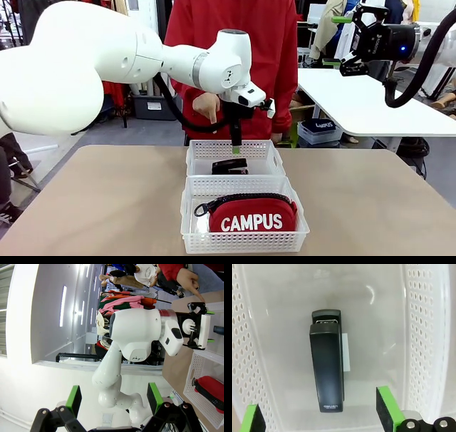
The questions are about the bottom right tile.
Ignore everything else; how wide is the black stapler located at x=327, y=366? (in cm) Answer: 2.9 cm
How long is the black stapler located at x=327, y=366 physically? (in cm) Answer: 11.8 cm
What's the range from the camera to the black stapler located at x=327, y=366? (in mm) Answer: 205 mm
